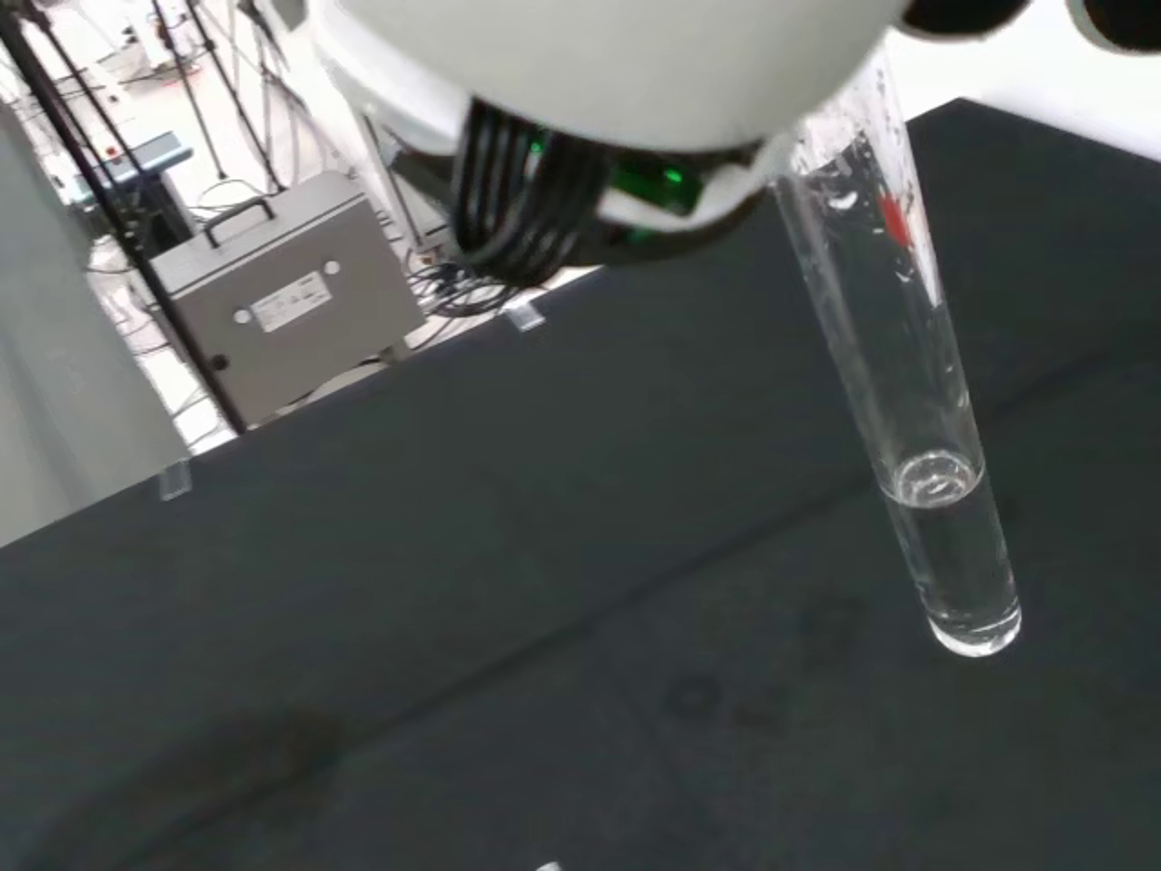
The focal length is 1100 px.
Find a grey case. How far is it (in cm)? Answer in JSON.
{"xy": [291, 302], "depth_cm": 205.7}
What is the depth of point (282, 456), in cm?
75.9
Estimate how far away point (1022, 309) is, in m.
0.66
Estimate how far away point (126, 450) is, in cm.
158.0
